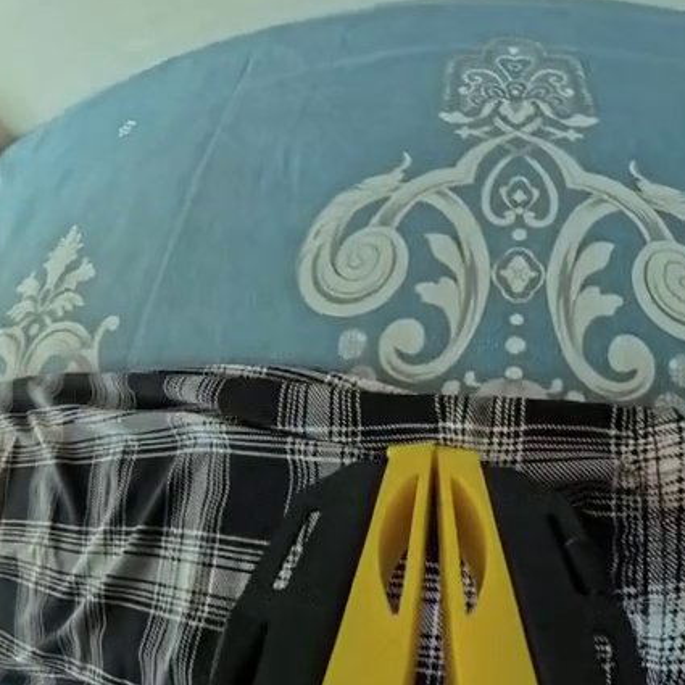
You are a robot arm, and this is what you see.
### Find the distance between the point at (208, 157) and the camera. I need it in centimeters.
I'd estimate 37.9 cm.

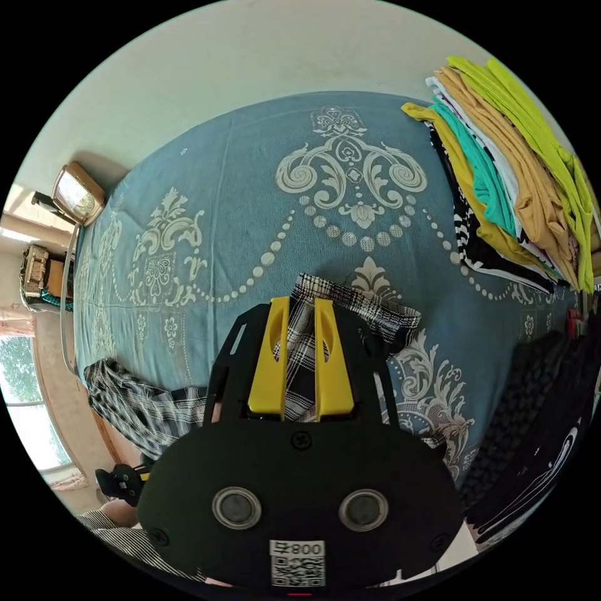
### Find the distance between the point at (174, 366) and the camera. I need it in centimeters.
I'd estimate 26.9 cm.

